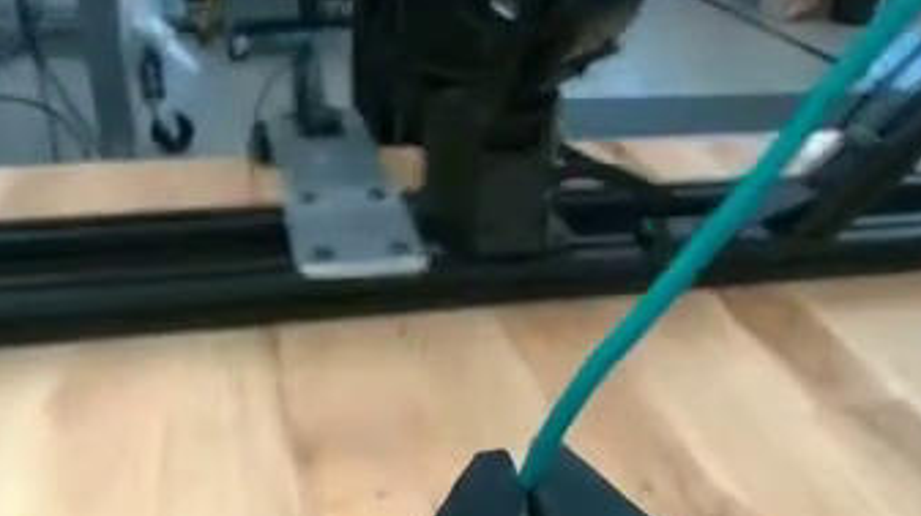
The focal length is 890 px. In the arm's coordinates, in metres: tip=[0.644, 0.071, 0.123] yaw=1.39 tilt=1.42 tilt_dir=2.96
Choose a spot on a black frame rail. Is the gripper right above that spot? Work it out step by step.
Black frame rail: at (102, 271)
Spot straight below the gripper: below the image
Gap right in the image ≈ -0.151 m
Gap up in the image ≈ 0.249 m
Image right, in the arm's axes = (cos(yaw), sin(yaw)) = (cos(1.39), sin(1.39)) = (0.180, 0.984)
Image up, in the arm's axes = (-sin(yaw), cos(yaw)) = (-0.984, 0.180)
Move = gap right × image right + gap up × image up = -0.151 × (0.180, 0.984) + 0.249 × (-0.984, 0.180) = (-0.272, -0.104) m
Goal = tip + move = (0.644, 0.071) + (-0.272, -0.104) = (0.372, -0.033) m
Distance to move = √((-0.272)² + (-0.104)²) = 0.291 m
Lined up (within 0.02 m)? 0.291 ≥ 0.02, so no
